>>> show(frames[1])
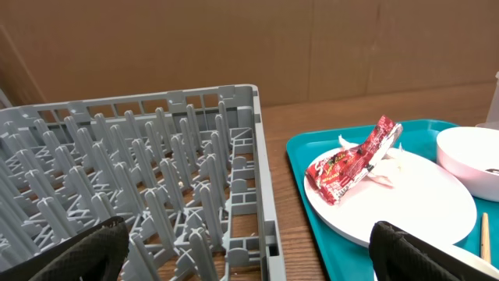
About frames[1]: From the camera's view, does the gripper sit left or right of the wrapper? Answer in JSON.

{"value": "left"}

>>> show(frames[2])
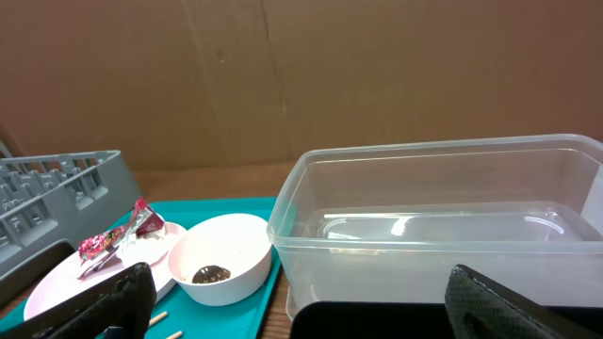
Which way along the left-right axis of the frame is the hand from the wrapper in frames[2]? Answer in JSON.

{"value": "right"}

